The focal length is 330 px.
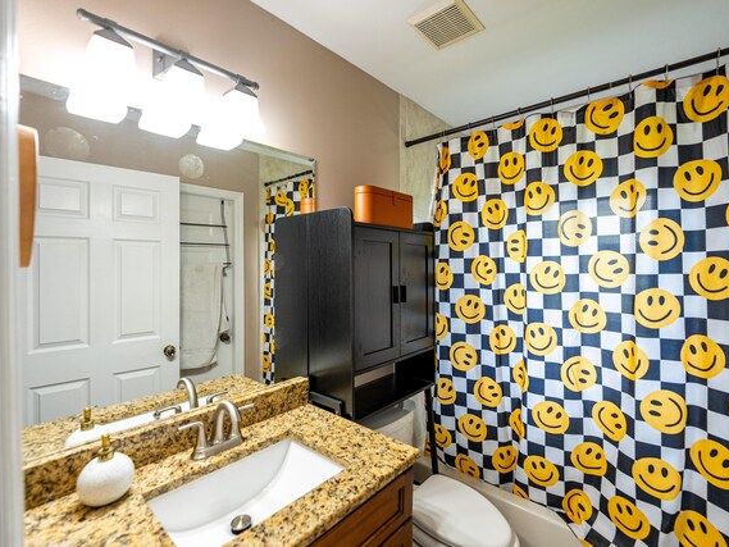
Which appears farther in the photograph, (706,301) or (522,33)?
(522,33)

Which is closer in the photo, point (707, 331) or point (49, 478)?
point (49, 478)

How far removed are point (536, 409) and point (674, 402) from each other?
0.52 meters

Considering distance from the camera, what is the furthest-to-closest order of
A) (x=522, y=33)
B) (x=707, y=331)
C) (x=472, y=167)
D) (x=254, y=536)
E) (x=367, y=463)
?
(x=472, y=167), (x=522, y=33), (x=707, y=331), (x=367, y=463), (x=254, y=536)

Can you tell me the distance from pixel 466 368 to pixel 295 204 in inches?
49.6

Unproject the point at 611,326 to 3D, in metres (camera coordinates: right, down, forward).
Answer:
(1.07, 0.23, 1.39)

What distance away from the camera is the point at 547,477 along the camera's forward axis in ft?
5.11

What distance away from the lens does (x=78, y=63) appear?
3.02ft

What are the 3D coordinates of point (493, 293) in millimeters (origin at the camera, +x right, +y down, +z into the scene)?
(690, 109, 1714)

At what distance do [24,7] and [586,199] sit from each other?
198 cm

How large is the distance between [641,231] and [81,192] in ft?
6.33

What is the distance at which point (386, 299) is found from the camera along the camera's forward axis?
1.42m

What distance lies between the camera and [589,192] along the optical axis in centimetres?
143

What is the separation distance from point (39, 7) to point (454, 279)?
1.81m

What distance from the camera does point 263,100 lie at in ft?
4.34

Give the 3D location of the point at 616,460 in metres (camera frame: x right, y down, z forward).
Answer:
(1.08, 0.80, 1.37)

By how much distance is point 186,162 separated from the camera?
3.54 ft

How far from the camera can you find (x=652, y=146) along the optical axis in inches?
50.8

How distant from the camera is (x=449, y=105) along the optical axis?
209 centimetres

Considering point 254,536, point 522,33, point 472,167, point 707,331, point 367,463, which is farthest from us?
point 472,167

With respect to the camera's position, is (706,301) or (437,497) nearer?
(706,301)

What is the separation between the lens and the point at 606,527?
139cm

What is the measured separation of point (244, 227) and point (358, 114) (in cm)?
95
